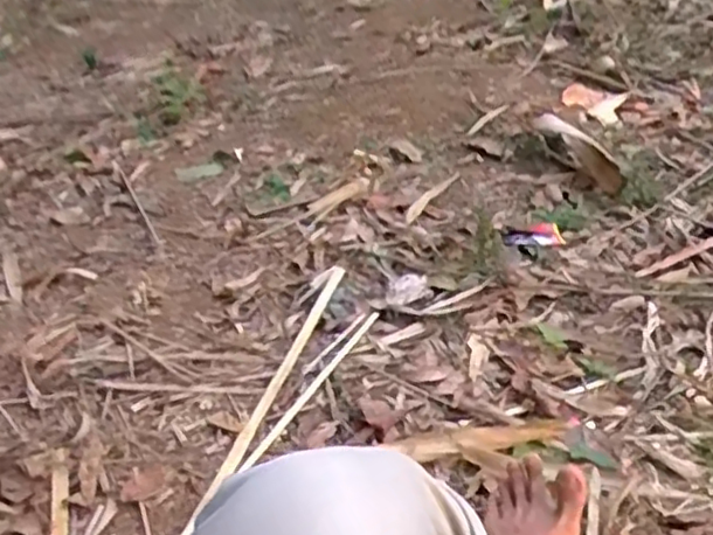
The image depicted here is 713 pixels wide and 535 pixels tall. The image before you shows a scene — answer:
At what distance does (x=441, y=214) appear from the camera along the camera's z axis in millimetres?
1378

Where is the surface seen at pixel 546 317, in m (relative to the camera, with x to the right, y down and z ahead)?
(0.284, 0.074, 1.119)

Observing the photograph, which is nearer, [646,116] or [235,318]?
[235,318]

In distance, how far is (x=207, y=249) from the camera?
1325 mm

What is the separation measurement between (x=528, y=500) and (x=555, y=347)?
33.0 cm

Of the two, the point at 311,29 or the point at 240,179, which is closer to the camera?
the point at 240,179

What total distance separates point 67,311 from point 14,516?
1.436 ft

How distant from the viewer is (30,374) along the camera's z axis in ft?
3.351

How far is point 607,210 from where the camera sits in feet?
4.405

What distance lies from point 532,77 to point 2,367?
136.8 centimetres

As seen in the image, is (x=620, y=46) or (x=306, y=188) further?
(x=620, y=46)

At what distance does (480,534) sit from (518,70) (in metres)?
1.594

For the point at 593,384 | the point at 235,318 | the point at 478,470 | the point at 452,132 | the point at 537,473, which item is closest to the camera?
the point at 537,473

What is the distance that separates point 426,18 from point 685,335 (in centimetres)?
158.2

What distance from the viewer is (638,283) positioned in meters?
1.181

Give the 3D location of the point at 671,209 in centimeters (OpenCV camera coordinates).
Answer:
(56.1, -10.3, 133.4)

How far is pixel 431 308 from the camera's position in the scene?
3.678ft

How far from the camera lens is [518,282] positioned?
1.185 metres

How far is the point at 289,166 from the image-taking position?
1.555 metres

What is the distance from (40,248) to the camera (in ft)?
4.707

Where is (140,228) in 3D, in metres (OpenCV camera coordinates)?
(-0.410, -0.074, 1.424)

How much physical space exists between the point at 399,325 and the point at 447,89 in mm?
845

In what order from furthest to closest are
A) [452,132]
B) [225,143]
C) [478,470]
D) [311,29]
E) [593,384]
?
[311,29] → [225,143] → [452,132] → [593,384] → [478,470]
